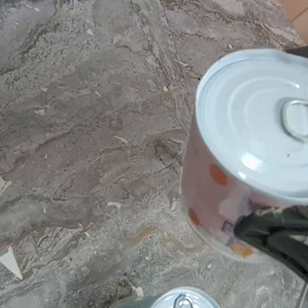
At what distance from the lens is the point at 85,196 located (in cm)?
29.1

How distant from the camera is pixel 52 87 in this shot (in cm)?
30.7

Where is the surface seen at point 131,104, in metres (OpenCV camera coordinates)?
(-0.019, -0.042, 0.345)

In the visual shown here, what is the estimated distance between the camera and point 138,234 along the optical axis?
30.4 centimetres

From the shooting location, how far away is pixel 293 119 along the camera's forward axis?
5.88 inches

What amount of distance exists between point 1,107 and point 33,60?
0.157ft

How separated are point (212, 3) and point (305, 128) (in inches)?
14.60

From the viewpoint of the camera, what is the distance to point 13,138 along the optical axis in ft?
0.910

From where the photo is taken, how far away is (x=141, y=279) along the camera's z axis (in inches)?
11.51

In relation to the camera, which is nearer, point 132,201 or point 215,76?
point 215,76

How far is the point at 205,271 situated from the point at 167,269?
0.041m

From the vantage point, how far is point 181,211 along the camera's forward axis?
1.098 feet

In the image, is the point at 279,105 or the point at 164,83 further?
the point at 164,83

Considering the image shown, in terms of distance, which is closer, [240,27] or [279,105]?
[279,105]

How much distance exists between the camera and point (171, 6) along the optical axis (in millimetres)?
425

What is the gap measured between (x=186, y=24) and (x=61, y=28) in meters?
0.158

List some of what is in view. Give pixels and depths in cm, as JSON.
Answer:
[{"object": "pink can", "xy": [279, 127], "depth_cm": 14.6}]

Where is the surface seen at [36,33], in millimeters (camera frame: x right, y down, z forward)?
(-93, -92, 316)
